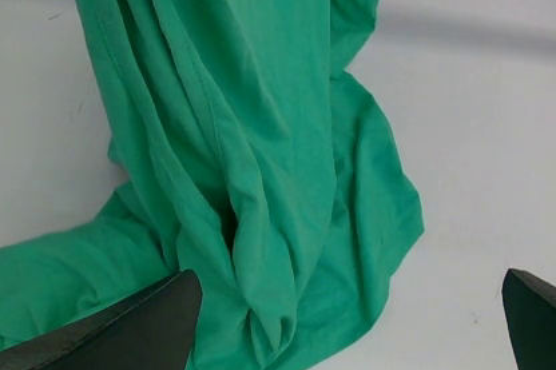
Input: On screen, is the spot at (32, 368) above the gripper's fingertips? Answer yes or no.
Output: No.
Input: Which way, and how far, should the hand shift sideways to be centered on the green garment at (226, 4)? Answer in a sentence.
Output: The side-to-side move that centers the gripper on the green garment at (226, 4) is 2.1in to the left.
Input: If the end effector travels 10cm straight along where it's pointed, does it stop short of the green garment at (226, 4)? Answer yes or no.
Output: Yes
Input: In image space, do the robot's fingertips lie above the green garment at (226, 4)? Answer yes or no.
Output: No.
